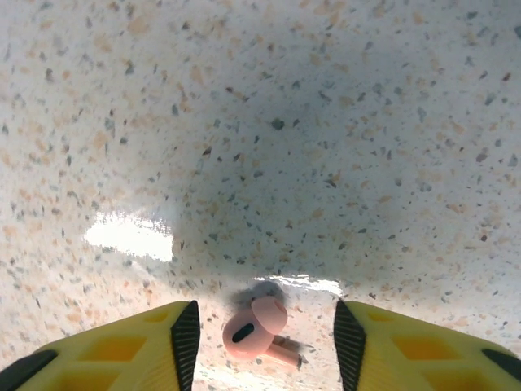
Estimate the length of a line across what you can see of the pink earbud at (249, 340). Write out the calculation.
Real size ≈ 1.8 cm
Endpoints: (225, 348), (279, 332)
Size in pixels = √((279 - 225)² + (348 - 332)²) = 56 px
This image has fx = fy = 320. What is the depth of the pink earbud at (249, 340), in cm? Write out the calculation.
Distance from the camera = focal length × real size / size in pixels = 320 × 1.8 / 56 = 10.3 cm
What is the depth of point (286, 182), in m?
0.100
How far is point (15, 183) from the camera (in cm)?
10.2
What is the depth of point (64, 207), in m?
0.104
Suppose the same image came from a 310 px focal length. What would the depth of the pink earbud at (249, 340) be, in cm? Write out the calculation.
Distance from the camera = focal length × real size / size in pixels = 310 × 1.8 / 56 = 10.0 cm
